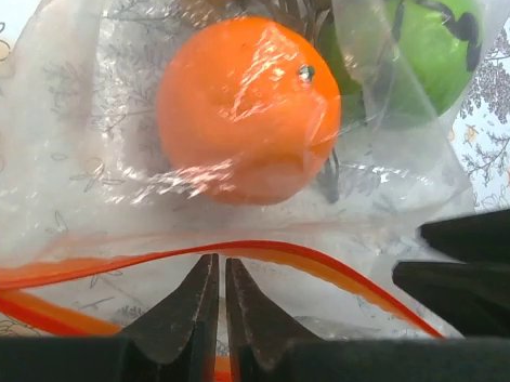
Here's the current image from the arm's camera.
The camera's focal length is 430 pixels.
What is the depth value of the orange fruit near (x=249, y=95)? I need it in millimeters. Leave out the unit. 139
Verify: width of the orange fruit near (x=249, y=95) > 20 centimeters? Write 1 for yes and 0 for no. 0
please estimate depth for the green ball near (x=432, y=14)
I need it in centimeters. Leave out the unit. 18.8
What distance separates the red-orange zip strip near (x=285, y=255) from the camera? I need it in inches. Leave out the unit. 8.1
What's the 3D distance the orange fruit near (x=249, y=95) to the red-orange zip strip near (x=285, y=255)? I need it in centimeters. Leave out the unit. 9.1
